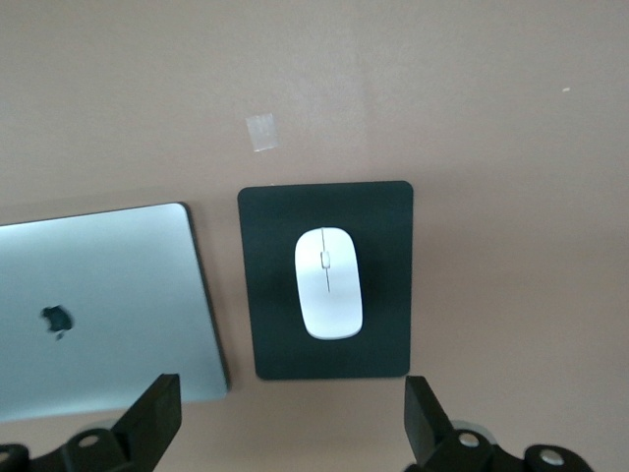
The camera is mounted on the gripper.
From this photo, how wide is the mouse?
roughly 2.2 inches
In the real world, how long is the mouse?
roughly 4.4 inches
